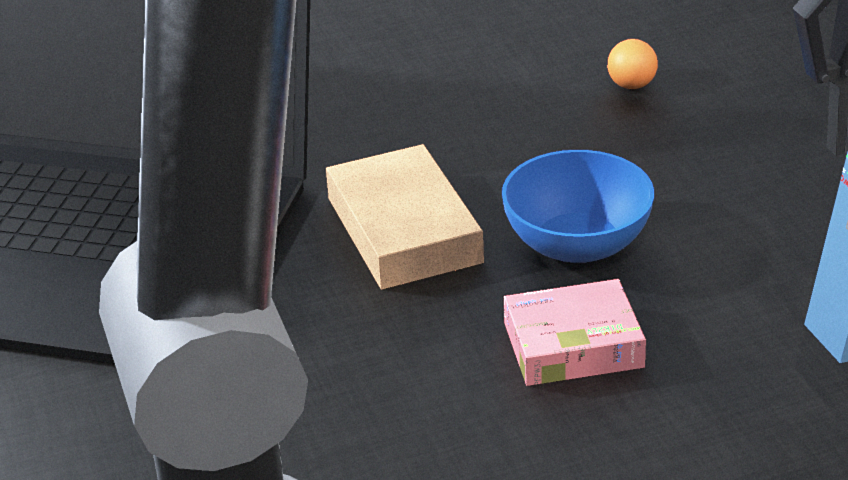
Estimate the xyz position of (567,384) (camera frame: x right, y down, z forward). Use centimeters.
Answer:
(9.9, 10.0, 121.8)

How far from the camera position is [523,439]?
1.175 meters

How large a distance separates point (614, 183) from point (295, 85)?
0.864 feet

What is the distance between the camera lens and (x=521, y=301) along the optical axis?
1252 millimetres

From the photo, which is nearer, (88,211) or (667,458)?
(667,458)

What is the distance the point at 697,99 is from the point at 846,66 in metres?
0.500

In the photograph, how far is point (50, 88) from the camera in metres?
1.453

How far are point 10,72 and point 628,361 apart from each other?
0.583 meters

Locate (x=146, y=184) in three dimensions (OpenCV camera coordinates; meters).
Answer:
(-0.142, -0.028, 0.901)

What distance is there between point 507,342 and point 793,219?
264 millimetres

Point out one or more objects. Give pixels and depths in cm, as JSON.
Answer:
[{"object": "box", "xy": [574, 332], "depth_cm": 122.2}]

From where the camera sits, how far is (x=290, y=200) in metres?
1.395

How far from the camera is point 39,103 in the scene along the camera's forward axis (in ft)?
4.787

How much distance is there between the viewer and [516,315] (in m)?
1.240

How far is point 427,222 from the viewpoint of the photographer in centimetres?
132.7

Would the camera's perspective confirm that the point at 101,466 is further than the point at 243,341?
Yes

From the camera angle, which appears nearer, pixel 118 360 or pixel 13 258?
pixel 118 360

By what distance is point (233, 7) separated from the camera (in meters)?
0.828
